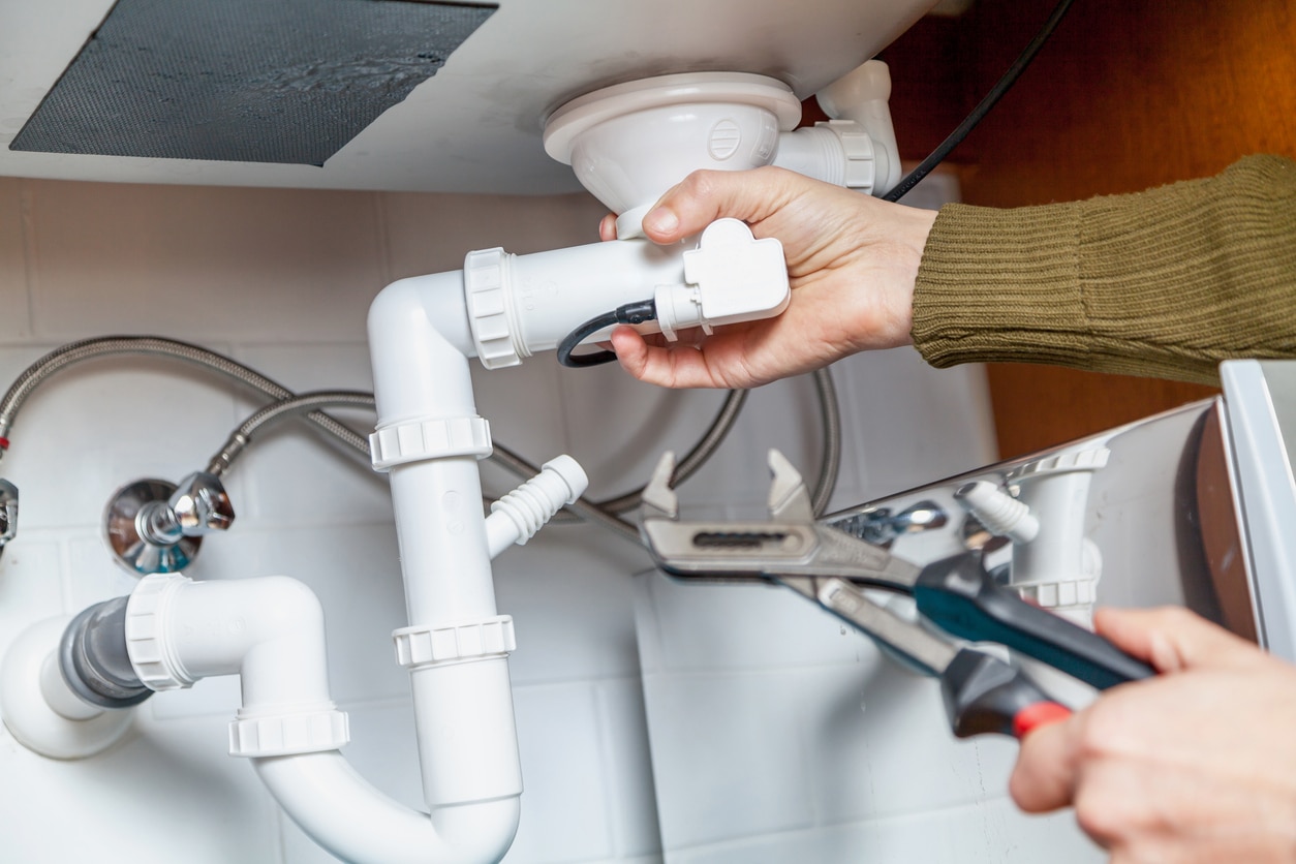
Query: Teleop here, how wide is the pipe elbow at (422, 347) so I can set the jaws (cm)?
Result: 6.1
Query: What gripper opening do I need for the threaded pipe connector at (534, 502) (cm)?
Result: 1.9
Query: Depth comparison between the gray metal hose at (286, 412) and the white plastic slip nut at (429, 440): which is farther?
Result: gray metal hose
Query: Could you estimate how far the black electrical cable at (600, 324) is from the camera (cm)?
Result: 76.9
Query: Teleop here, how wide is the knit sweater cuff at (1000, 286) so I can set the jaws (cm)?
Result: 7.3
